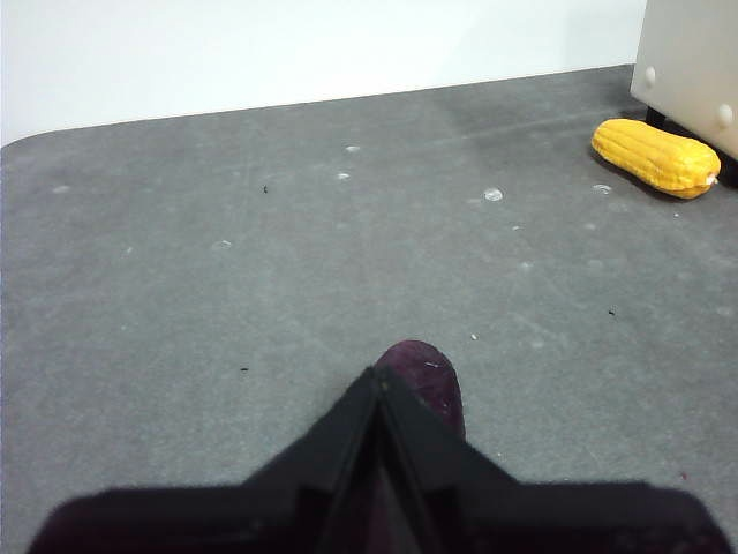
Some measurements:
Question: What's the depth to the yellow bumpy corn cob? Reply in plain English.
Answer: 39.8 cm.

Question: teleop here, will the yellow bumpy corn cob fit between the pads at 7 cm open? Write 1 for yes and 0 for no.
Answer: 1

